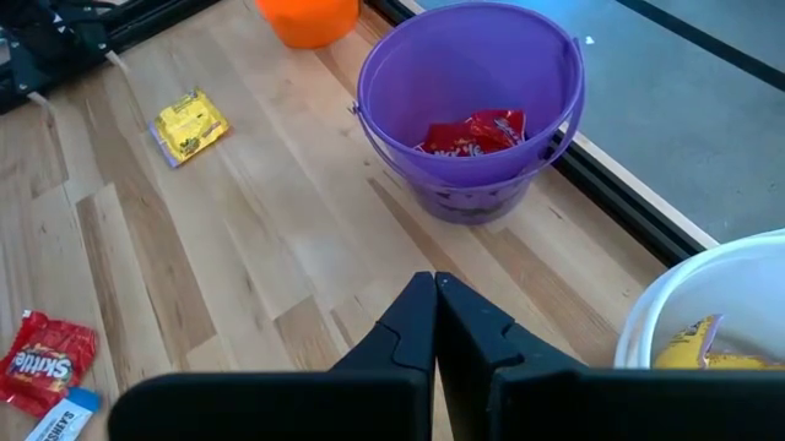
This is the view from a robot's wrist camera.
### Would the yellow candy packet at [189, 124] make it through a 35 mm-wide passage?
no

